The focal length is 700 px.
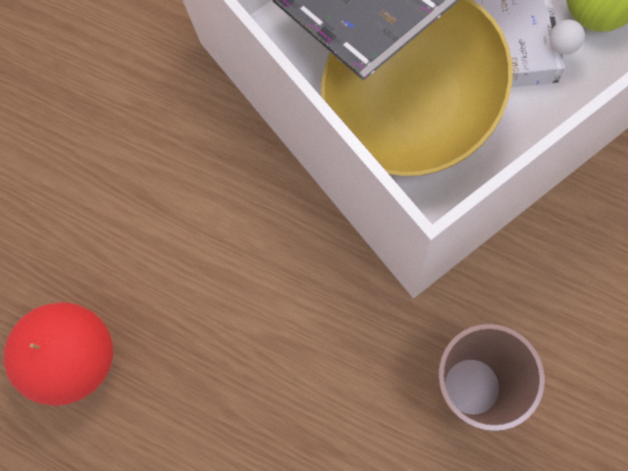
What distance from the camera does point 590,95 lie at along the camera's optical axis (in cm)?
59.2

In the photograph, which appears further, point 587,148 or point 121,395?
point 121,395

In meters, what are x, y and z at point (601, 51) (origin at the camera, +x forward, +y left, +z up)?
(0.602, -0.252, 0.161)

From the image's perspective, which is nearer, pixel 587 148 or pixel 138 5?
pixel 587 148

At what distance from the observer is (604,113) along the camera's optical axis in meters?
0.440

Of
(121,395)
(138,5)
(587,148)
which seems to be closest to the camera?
(587,148)

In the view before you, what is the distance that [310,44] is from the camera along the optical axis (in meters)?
0.626

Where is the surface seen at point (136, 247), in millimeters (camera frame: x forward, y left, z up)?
(588, 147, -10)

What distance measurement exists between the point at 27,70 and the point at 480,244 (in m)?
0.432

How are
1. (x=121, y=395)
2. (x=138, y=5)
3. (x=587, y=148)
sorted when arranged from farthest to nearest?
(x=138, y=5)
(x=121, y=395)
(x=587, y=148)

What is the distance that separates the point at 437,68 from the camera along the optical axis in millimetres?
587

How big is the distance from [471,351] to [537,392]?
7.7 cm

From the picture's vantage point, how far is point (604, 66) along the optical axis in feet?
1.963

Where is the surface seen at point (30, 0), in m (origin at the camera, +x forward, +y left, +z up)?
(0.665, 0.265, 0.220)

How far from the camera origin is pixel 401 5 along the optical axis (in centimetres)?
52.0

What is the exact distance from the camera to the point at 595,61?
600 millimetres

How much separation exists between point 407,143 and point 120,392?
1.007 ft

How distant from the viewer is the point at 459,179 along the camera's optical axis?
0.579 metres

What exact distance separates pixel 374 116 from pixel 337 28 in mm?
90

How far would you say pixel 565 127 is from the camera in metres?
0.408

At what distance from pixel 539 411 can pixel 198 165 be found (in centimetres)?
34.2

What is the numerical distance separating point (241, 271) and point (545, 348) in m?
0.249
